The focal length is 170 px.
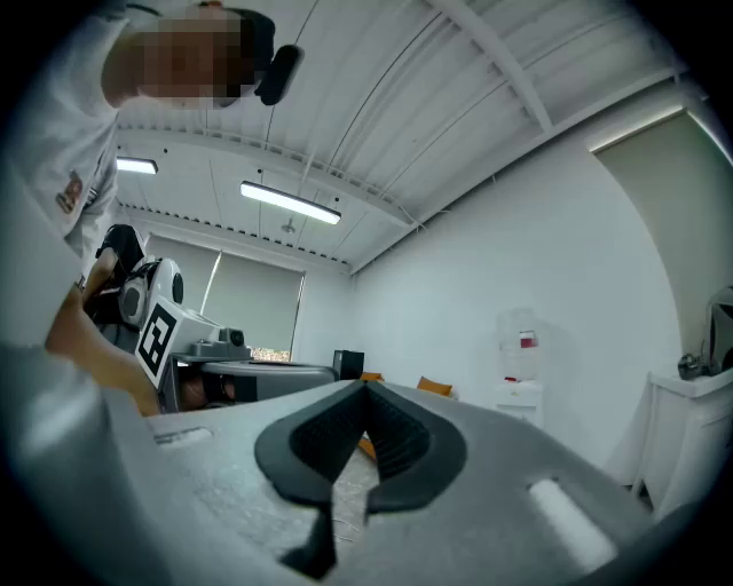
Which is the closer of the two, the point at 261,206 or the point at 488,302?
the point at 488,302

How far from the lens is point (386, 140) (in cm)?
139.2

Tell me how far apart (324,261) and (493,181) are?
10.320 ft

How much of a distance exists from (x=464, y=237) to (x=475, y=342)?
43.65 inches

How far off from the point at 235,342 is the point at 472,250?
1935 millimetres

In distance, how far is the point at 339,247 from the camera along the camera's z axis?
128.44 inches

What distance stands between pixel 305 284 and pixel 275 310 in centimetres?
78.2

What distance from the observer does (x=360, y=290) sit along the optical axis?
351.2cm

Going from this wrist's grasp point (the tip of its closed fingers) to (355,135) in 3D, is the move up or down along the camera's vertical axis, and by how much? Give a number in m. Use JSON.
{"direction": "up", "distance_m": 1.634}

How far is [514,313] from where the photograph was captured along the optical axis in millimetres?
930

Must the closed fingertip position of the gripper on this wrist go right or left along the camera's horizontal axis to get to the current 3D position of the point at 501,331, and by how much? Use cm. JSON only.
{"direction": "right", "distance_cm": 90.0}

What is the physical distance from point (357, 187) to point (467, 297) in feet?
5.876

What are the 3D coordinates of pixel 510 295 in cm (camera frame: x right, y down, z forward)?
(116.0, 1.5, 118.3)

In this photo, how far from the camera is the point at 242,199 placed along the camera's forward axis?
2.024 metres

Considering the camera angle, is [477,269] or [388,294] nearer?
[477,269]

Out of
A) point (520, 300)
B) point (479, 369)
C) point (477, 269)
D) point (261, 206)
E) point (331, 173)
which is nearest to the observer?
point (520, 300)

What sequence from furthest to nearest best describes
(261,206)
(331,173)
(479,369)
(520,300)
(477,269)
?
1. (261,206)
2. (331,173)
3. (477,269)
4. (479,369)
5. (520,300)

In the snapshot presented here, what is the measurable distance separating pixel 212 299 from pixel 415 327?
3.389 metres

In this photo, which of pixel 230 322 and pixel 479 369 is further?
pixel 230 322

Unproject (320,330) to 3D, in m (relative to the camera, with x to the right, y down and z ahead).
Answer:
(-0.941, 0.708, 3.264)

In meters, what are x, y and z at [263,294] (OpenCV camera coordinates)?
(-1.974, 0.014, 2.982)

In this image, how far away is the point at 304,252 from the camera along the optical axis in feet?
10.960

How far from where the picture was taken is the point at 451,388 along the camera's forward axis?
1419 mm

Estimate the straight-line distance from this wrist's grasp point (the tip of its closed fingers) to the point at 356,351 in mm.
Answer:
2909

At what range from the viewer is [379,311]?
9.029ft

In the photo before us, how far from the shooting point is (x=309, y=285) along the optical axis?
3.418m

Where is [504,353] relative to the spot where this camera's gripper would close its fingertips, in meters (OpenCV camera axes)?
(0.896, 0.334, 0.820)
